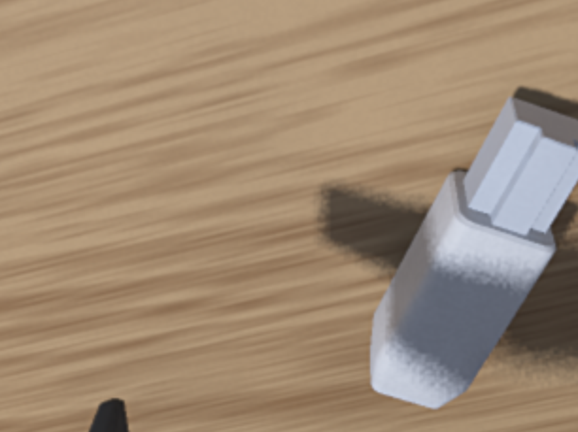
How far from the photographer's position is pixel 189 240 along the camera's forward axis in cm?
15.9

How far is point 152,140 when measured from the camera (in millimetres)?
148

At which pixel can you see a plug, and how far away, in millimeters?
[476,255], 141 millimeters

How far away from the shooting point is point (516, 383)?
17.3 cm

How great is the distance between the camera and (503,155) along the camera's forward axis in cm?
13.5

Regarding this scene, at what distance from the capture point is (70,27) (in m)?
0.138

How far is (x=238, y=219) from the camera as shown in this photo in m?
0.156

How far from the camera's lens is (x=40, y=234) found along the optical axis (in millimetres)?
159
